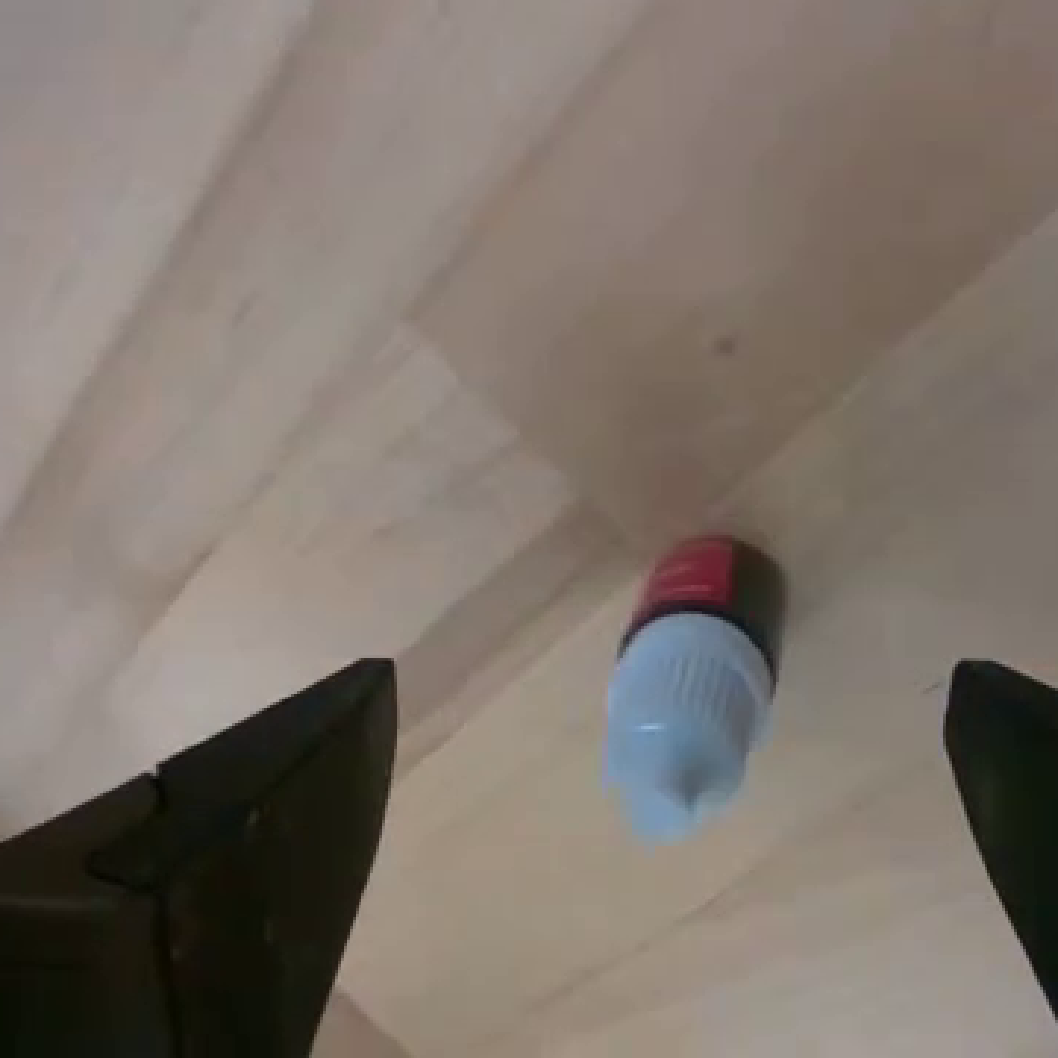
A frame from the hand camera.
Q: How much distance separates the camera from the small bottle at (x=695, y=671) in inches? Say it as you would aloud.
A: Four inches.
